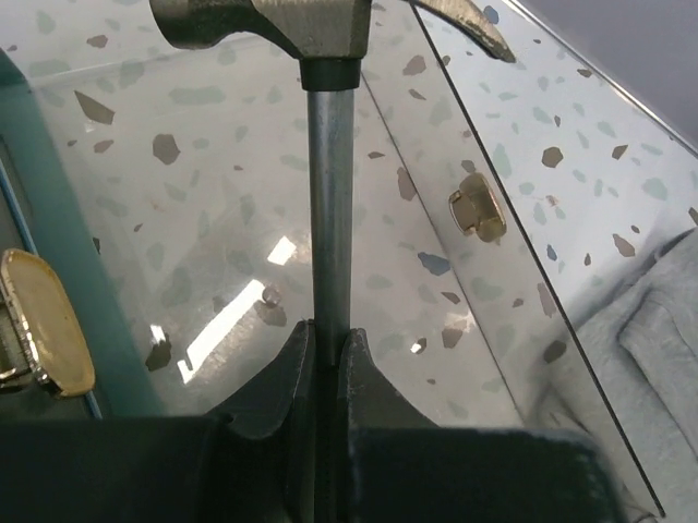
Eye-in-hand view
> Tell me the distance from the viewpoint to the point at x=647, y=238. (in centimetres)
30.3
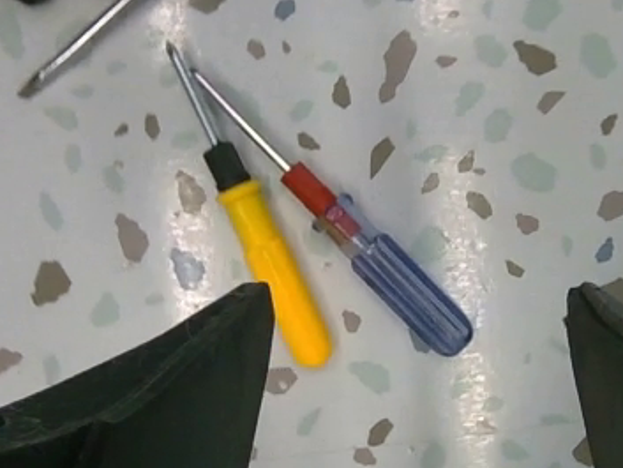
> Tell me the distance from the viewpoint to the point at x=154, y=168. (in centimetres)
30.4
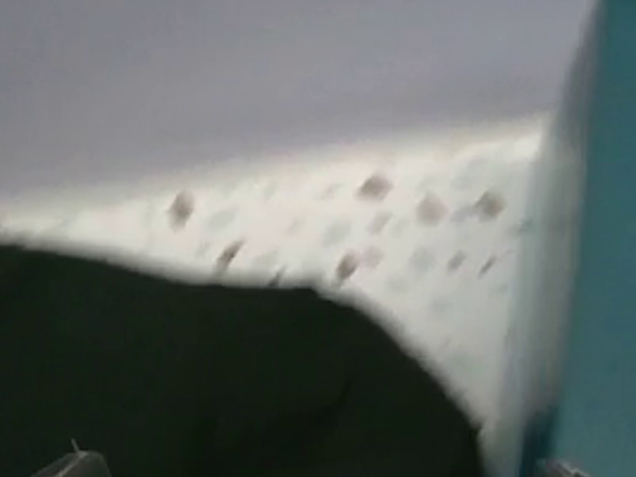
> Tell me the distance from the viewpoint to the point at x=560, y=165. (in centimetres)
51.6
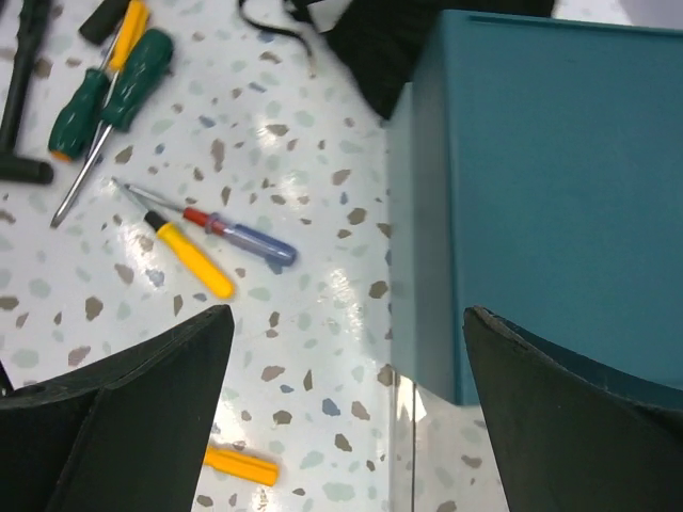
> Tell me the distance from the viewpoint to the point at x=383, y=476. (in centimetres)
36.8
